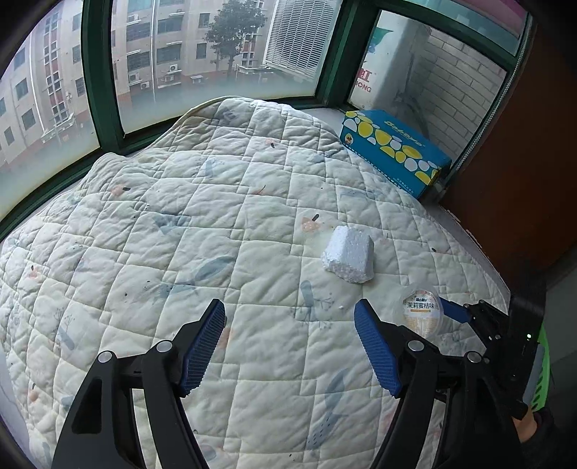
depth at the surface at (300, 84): 52.9 cm
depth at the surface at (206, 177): 31.4 cm
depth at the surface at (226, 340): 19.7 cm
